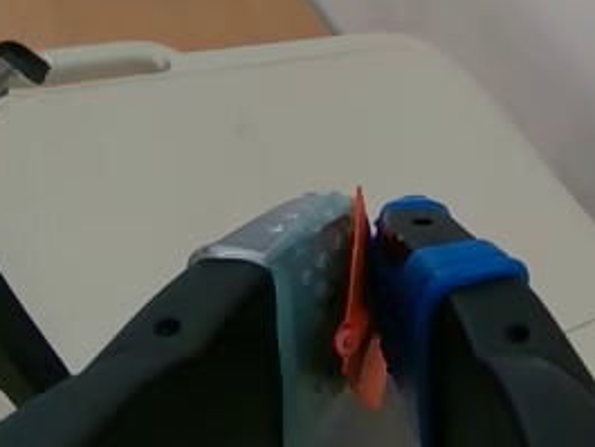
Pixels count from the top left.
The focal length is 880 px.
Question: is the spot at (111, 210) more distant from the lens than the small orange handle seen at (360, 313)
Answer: Yes.

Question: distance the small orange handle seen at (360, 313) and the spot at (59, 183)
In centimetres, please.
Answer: 38.4 cm.

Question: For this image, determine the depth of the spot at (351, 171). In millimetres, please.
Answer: 546 mm.

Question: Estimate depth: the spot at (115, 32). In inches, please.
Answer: 35.5 in.

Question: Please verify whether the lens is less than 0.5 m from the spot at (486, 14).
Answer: No.

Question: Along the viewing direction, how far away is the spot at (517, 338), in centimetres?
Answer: 9.1 cm.

